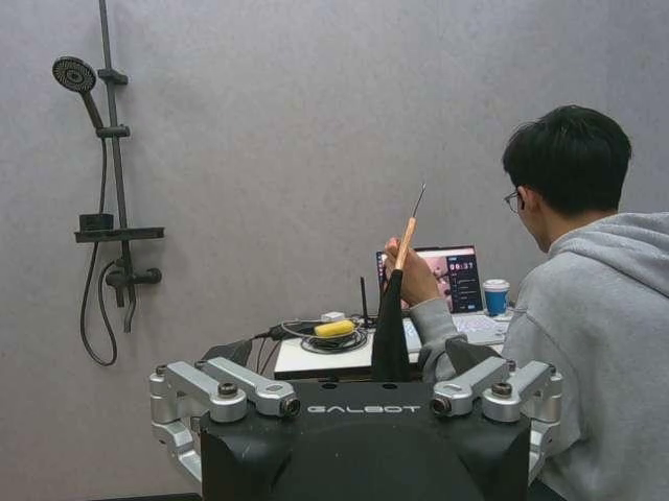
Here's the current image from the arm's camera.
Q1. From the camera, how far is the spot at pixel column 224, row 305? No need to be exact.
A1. 1.6 m

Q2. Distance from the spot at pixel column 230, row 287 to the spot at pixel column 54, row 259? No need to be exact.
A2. 0.7 m

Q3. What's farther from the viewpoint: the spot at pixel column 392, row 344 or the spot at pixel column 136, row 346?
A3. the spot at pixel column 136, row 346

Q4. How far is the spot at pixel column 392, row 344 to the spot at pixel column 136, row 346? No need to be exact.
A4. 1.3 m

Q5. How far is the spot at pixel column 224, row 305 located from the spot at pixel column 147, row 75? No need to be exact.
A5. 0.9 m

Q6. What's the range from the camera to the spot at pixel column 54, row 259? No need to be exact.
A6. 1.5 m

